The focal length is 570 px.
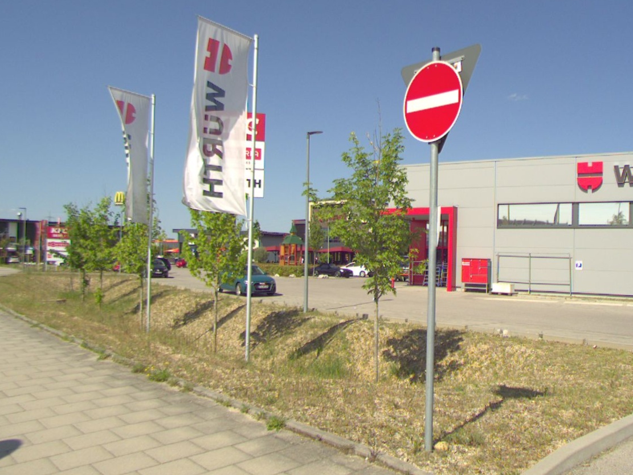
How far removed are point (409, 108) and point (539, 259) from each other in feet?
81.1

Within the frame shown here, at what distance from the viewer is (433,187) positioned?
30321mm

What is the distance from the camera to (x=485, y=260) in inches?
1097

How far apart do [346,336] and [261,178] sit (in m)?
58.9

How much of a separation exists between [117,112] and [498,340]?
497 inches

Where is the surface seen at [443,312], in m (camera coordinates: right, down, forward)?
(4.30, 2.45, 18.71)

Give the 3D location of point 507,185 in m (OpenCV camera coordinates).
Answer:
(9.76, -2.58, 27.94)

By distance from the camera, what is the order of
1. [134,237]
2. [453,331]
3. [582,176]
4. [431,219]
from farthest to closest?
[431,219] > [582,176] > [134,237] > [453,331]

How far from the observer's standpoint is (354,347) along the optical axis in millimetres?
14852

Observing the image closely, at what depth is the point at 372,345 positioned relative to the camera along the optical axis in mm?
14509

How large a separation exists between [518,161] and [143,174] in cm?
1806

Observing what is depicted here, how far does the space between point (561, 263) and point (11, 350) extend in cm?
2396

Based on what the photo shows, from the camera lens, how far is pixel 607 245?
25137mm

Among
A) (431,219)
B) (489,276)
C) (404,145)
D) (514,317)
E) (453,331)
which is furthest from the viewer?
(431,219)

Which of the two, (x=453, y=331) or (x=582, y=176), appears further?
(x=582, y=176)

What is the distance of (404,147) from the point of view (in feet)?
36.0

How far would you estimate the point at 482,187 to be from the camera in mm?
28703

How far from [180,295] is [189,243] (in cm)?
1215

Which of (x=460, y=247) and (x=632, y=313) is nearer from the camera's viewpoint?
(x=632, y=313)

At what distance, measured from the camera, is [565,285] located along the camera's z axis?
26.2 m

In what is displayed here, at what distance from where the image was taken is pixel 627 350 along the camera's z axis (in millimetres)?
10640

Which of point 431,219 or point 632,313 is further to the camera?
point 431,219

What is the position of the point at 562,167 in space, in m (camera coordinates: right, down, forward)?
(12.00, -3.29, 26.41)
